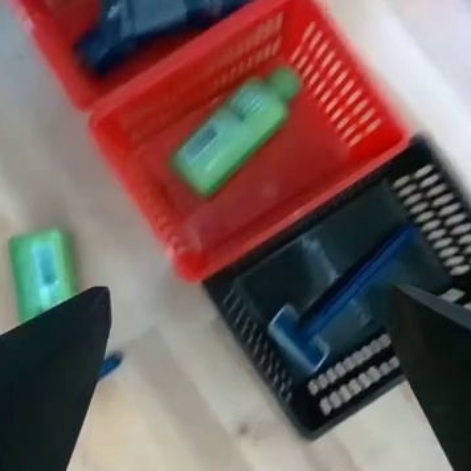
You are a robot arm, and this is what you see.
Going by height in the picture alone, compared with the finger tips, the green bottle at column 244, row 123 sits higher.
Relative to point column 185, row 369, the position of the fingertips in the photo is higher.
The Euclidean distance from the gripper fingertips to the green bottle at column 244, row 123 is 7.4 in.
